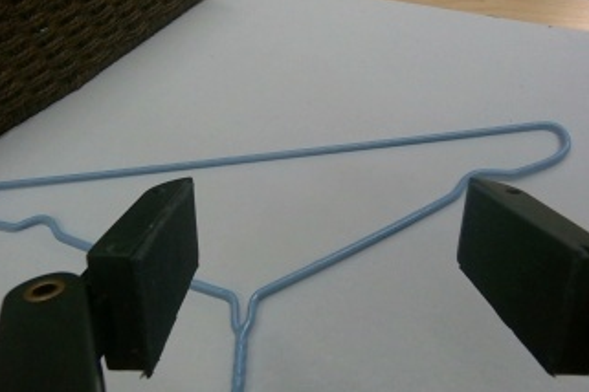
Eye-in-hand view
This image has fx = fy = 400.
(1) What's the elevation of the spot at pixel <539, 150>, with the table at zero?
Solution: ~0 mm
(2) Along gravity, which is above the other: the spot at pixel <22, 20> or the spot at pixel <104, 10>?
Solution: the spot at pixel <22, 20>
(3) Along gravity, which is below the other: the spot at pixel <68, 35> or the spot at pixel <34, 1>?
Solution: the spot at pixel <68, 35>
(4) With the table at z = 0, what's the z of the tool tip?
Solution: ~99 mm
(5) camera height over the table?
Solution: ~189 mm
